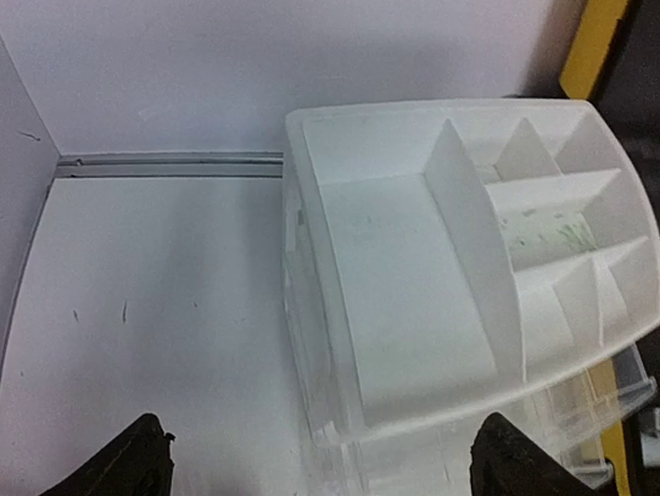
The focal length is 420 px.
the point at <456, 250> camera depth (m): 0.25
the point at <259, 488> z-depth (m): 0.35
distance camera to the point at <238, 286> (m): 0.45
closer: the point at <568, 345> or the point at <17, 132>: point at <568, 345>
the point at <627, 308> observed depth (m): 0.23
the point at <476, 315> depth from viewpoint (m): 0.24
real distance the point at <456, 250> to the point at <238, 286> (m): 0.27
